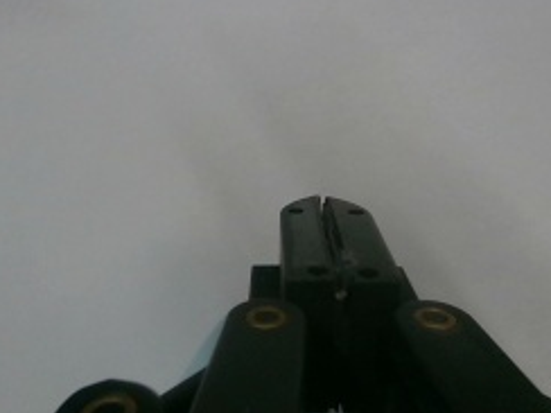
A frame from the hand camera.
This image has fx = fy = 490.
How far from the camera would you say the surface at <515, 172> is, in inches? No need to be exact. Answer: 6
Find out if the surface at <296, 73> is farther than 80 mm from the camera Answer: yes
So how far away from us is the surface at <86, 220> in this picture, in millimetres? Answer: 143
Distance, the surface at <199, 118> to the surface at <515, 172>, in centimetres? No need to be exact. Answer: 10
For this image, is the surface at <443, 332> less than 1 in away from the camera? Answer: no
